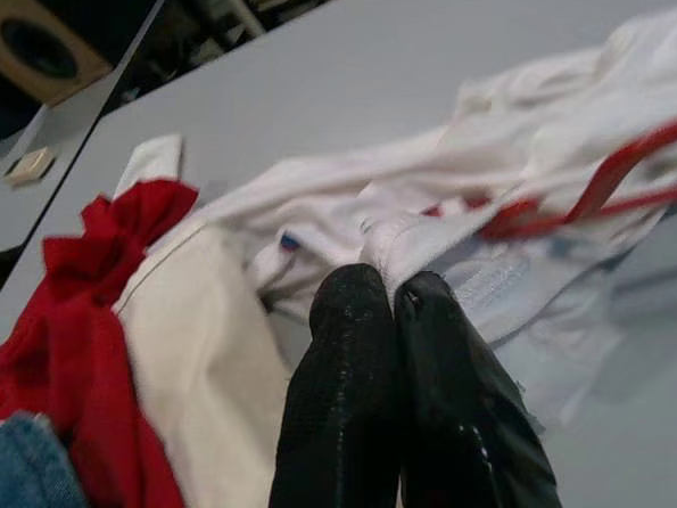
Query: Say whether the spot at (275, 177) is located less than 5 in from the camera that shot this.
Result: no
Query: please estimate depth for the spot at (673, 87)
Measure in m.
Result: 0.201 m
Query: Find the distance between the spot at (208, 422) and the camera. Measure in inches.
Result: 7.7 in
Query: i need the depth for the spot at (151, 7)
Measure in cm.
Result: 84.3 cm
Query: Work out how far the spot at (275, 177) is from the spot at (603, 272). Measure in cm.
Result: 17.8 cm
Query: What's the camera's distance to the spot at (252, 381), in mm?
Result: 208 mm
